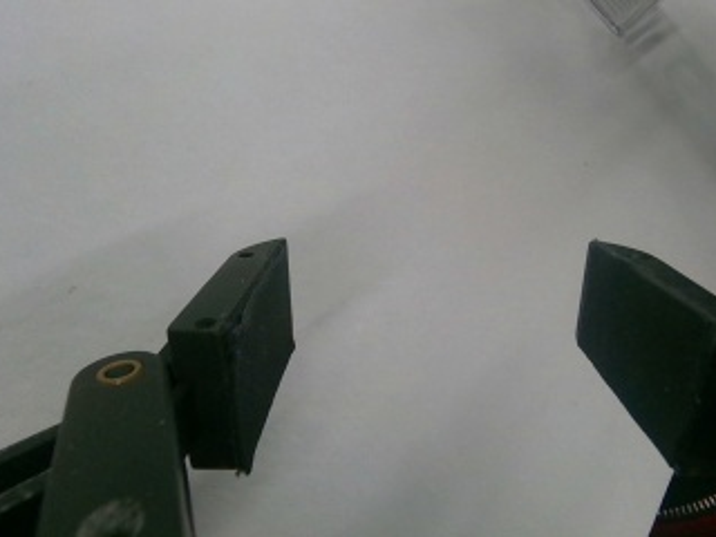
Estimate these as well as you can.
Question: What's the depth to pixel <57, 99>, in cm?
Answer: From the lens, pixel <57, 99> is about 15.1cm away.

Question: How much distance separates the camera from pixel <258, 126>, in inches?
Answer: The camera sees pixel <258, 126> at a depth of 6.9in.

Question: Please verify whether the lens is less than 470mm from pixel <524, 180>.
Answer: yes

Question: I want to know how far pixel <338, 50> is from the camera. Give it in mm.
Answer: Pixel <338, 50> is at a depth of 205mm.

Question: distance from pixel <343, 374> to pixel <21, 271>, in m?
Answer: The estimated distance from pixel <21, 271> to pixel <343, 374> is 0.091m.

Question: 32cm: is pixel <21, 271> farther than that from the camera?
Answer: no

